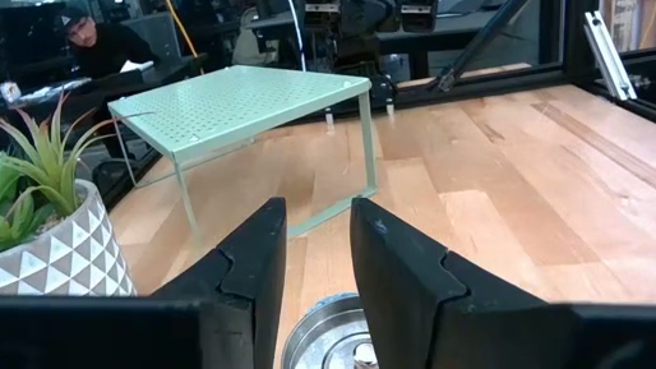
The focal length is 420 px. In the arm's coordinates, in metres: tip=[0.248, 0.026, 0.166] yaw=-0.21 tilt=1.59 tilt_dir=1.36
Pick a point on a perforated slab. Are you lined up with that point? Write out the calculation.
Perforated slab: pixel (218, 107)
Spot straight below the gripper: below the picture
Offset right in the picture ~ -0.085 m
Offset up in the picture ~ 0.338 m
Picture right, in the arm's axes = (cos(yaw), sin(yaw)) = (cos(-0.21), sin(-0.21)) = (0.978, -0.208)
Picture up, in the arm's axes = (-sin(yaw), cos(yaw)) = (0.208, 0.978)
Move = offset right * picture right + offset up * picture up = -0.085 * (0.978, -0.208) + 0.338 * (0.208, 0.978) = (-0.013, 0.348) m
Target = tip + move = (0.248, 0.026) + (-0.013, 0.348) = (0.235, 0.374) m
Distance to move = sqrt((-0.013)**2 + 0.348**2) = 0.348 m
Lined up (within 0.02 m)? 0.348 >= 0.02, so no
